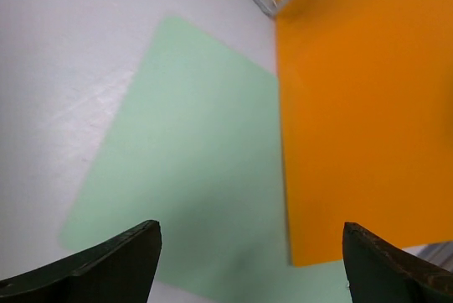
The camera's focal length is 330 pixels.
Would moving the gripper 9 cm in its pointing direction leave it still before the green sheet at (188,159)? Yes or no?
Yes
If the gripper were to line up with the green sheet at (188,159), would it shift left or right?
Left
